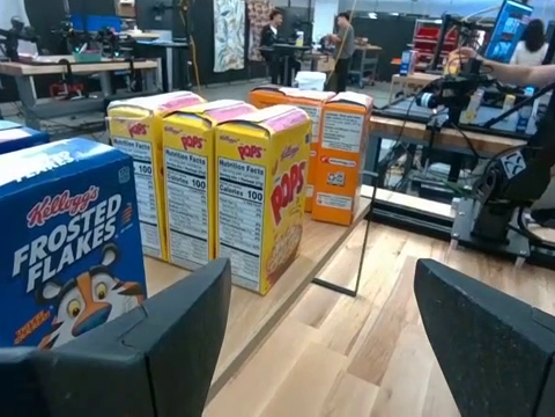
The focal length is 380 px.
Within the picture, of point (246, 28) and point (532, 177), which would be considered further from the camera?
point (246, 28)

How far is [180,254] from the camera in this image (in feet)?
0.983

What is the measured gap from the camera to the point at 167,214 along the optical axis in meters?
0.290

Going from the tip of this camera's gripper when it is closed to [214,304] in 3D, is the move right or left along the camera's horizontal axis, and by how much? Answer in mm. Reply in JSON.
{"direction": "left", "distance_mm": 30}

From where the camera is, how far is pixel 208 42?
5.271 metres

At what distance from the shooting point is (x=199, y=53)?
5207 mm

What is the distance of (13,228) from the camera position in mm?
140

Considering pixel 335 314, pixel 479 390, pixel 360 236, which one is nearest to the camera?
pixel 479 390

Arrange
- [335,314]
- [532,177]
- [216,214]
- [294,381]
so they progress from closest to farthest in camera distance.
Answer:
[216,214], [294,381], [335,314], [532,177]

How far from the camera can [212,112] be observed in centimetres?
25.9

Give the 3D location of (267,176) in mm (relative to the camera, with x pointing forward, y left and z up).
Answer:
(243, 6, 20)

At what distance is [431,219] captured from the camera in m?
0.736

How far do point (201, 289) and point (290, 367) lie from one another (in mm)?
356

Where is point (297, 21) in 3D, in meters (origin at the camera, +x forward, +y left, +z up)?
(5.276, -0.288, 2.635)

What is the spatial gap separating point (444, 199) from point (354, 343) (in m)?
2.481

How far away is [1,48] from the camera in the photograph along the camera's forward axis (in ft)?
10.312

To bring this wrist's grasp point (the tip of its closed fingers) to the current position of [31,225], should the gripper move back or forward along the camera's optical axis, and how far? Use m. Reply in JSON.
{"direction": "forward", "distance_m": 0.037}

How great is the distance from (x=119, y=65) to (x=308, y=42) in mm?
2824

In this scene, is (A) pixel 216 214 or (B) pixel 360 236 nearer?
(A) pixel 216 214

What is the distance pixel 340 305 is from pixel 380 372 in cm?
11.5

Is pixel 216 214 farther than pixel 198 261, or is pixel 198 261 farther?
pixel 198 261

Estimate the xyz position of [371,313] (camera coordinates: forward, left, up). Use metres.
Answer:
(0.491, -0.125, -0.139)

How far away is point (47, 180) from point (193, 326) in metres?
0.108

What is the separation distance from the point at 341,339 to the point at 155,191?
28.7cm

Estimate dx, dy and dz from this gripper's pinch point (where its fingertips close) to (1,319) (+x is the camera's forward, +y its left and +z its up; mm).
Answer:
(36, 119, -22)

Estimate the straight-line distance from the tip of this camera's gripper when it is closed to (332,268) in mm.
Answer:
488

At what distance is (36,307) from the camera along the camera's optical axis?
0.155 meters
